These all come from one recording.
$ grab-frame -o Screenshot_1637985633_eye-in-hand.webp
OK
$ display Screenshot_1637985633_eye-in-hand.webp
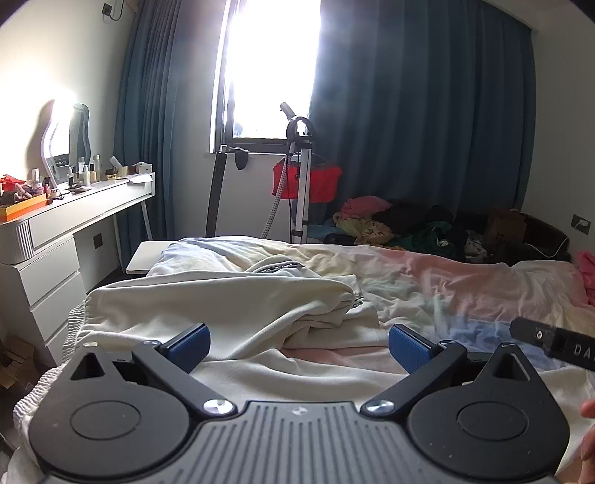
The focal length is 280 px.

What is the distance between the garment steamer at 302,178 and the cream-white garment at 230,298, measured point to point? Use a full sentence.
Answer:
Going straight from the garment steamer at 302,178 to the cream-white garment at 230,298 covers 91cm.
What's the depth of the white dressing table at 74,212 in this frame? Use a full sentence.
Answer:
The distance between the lens and the white dressing table at 74,212 is 94cm.
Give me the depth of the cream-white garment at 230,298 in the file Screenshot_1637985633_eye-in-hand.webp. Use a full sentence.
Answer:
Relative to the camera, the cream-white garment at 230,298 in the file Screenshot_1637985633_eye-in-hand.webp sits at a depth of 47cm.
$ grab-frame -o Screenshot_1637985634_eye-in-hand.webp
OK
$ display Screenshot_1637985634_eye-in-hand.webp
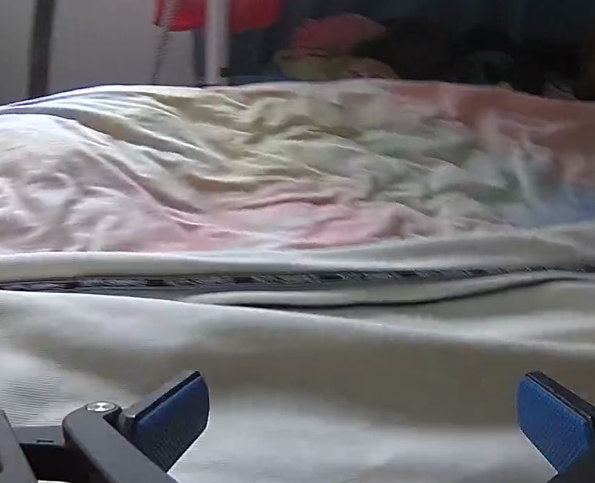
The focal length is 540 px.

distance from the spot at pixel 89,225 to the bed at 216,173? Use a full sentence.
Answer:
The vector from the spot at pixel 89,225 to the bed at 216,173 has a length of 18cm.
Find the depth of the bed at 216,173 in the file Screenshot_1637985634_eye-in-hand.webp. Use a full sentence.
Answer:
The camera's distance to the bed at 216,173 in the file Screenshot_1637985634_eye-in-hand.webp comes out to 56cm.
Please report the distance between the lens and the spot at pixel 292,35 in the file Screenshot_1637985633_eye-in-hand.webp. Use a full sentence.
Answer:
The range from the camera to the spot at pixel 292,35 in the file Screenshot_1637985633_eye-in-hand.webp is 148cm.
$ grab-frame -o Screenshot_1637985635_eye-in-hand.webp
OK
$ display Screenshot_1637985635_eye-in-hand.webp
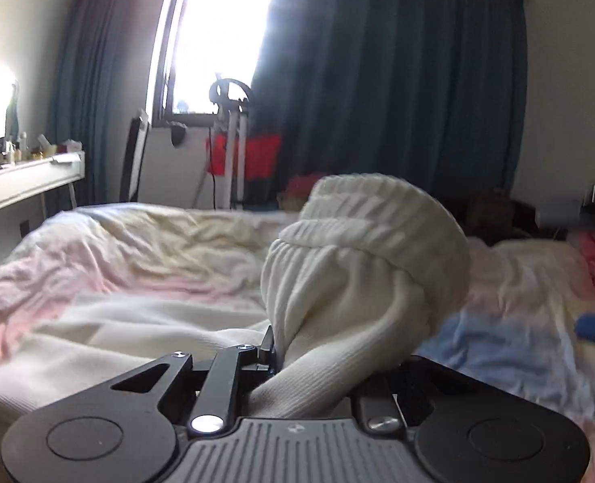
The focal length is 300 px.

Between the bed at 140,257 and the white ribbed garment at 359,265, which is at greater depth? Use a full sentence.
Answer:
Of the bed at 140,257 and the white ribbed garment at 359,265, the one sitting further away is the bed.
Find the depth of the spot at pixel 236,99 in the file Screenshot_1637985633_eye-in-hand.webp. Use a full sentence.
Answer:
The spot at pixel 236,99 in the file Screenshot_1637985633_eye-in-hand.webp has a depth from the camera of 173cm.
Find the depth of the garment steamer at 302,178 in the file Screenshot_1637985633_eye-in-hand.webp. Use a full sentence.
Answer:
Along the camera's viewing axis, the garment steamer at 302,178 in the file Screenshot_1637985633_eye-in-hand.webp is 125cm out.
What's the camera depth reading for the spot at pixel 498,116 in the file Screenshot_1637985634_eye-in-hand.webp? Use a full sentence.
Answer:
The spot at pixel 498,116 in the file Screenshot_1637985634_eye-in-hand.webp has a depth from the camera of 71cm.
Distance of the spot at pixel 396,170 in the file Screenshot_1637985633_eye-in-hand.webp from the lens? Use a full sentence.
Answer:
The range from the camera to the spot at pixel 396,170 in the file Screenshot_1637985633_eye-in-hand.webp is 170cm.
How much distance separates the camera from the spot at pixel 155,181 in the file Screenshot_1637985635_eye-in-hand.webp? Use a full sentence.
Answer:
The spot at pixel 155,181 in the file Screenshot_1637985635_eye-in-hand.webp sits 168cm from the camera.
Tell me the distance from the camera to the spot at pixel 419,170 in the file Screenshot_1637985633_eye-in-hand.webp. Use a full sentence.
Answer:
The estimated depth of the spot at pixel 419,170 in the file Screenshot_1637985633_eye-in-hand.webp from the camera is 167cm.
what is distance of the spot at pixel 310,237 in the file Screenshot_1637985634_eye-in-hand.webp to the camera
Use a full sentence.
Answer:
The spot at pixel 310,237 in the file Screenshot_1637985634_eye-in-hand.webp appears at a camera distance of 47cm.
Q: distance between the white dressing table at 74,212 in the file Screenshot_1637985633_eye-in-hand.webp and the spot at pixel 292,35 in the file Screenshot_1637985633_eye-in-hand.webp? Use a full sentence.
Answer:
The real-world distance between the white dressing table at 74,212 in the file Screenshot_1637985633_eye-in-hand.webp and the spot at pixel 292,35 in the file Screenshot_1637985633_eye-in-hand.webp is approximately 175cm.
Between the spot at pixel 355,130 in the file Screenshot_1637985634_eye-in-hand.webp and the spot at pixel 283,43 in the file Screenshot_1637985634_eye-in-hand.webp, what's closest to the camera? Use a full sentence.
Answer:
Between the spot at pixel 355,130 in the file Screenshot_1637985634_eye-in-hand.webp and the spot at pixel 283,43 in the file Screenshot_1637985634_eye-in-hand.webp, the one more in the foreground is the spot at pixel 355,130 in the file Screenshot_1637985634_eye-in-hand.webp.
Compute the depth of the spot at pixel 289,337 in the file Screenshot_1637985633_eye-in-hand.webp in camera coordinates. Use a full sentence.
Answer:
The spot at pixel 289,337 in the file Screenshot_1637985633_eye-in-hand.webp lies at roughly 47cm from the camera.
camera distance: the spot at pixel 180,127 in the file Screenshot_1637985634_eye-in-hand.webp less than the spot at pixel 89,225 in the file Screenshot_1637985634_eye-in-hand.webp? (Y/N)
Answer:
N
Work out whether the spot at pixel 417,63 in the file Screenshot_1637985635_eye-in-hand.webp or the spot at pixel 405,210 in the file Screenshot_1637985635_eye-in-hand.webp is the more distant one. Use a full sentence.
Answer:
Between the spot at pixel 405,210 in the file Screenshot_1637985635_eye-in-hand.webp and the spot at pixel 417,63 in the file Screenshot_1637985635_eye-in-hand.webp, the one that lies farther from the camera is the spot at pixel 417,63 in the file Screenshot_1637985635_eye-in-hand.webp.
